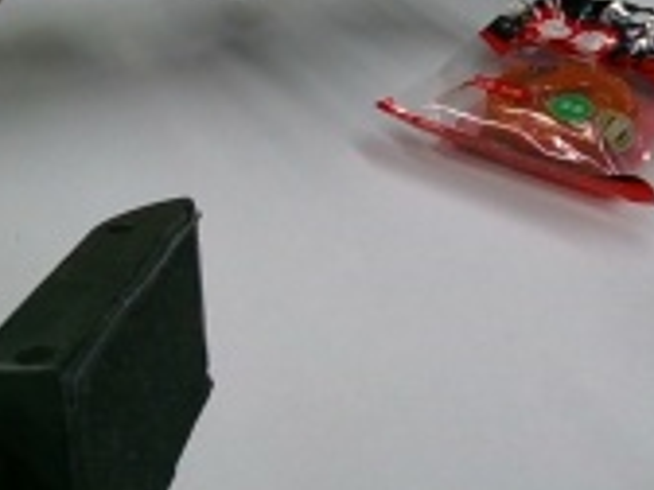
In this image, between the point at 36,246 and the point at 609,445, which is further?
the point at 36,246

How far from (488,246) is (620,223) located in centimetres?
5.0

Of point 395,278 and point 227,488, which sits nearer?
point 227,488

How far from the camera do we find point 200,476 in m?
0.23

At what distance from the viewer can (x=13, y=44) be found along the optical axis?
43.2 cm

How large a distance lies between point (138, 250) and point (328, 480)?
6.12 inches

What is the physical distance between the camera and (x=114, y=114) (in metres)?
0.38

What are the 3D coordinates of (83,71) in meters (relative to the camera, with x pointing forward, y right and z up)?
(0.408, -0.114, 0.083)

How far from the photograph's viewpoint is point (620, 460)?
22.4 centimetres

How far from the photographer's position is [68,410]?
69 mm

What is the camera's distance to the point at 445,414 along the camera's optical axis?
241 mm

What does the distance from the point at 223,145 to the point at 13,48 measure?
0.486 feet

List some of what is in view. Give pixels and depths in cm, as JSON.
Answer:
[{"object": "packet", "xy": [578, 103], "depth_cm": 31.8}]

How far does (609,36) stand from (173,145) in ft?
0.67

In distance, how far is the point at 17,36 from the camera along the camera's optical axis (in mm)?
439

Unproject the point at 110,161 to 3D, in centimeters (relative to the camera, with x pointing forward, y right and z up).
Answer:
(34.8, -8.6, 3.4)

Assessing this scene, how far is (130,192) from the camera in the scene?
33.2 centimetres

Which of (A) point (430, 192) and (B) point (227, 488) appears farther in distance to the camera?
(A) point (430, 192)
